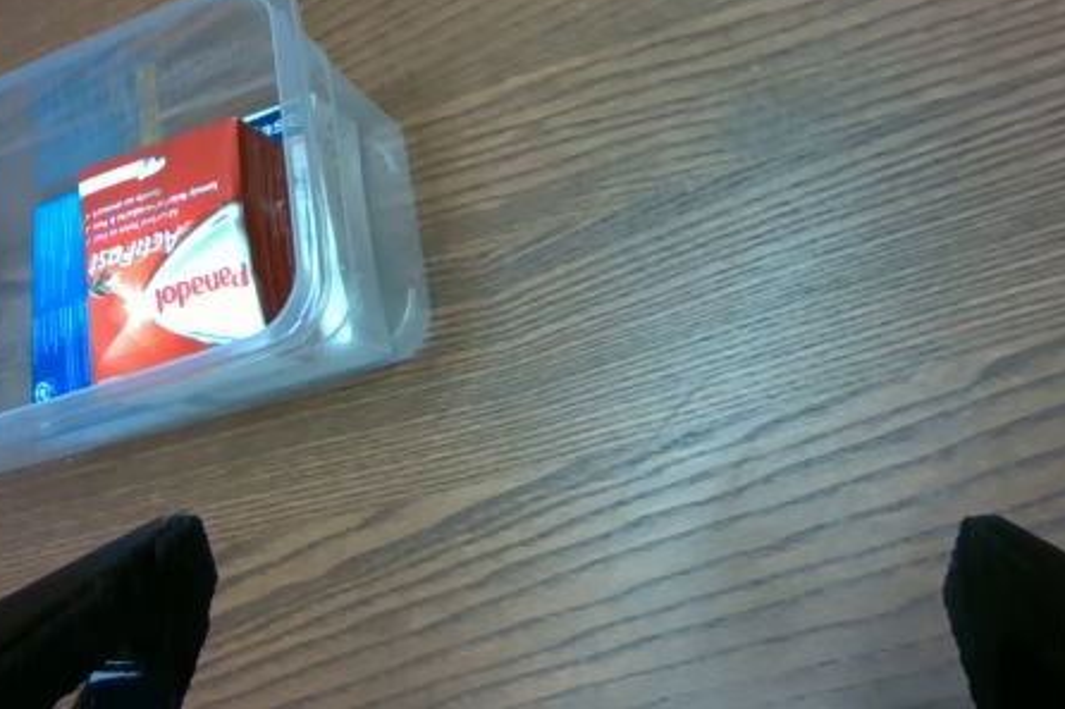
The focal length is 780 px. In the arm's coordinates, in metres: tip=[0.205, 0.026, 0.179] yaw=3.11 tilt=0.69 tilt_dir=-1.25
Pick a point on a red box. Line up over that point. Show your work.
Red box: at (185, 199)
Going straight down, the gripper lands at: (717, 486)
Offset right in the image: about -0.173 m
Offset up in the image: about 0.098 m
Image right, in the arm's axes = (cos(yaw), sin(yaw)) = (cos(3.11), sin(3.11)) = (-1.000, 0.032)
Image up, in the arm's axes = (-sin(yaw), cos(yaw)) = (-0.032, -1.000)
Move = offset right * image right + offset up * image up = -0.173 * (-1.000, 0.032) + 0.098 * (-0.032, -1.000) = (0.170, -0.104) m
Goal = tip + move = (0.205, 0.026) + (0.170, -0.104) = (0.375, -0.078) m
Distance to move = sqrt(0.170^2 + (-0.104)^2) = 0.199 m
Lined up before the move (within 0.02 m)? 0.199 >= 0.02, so no
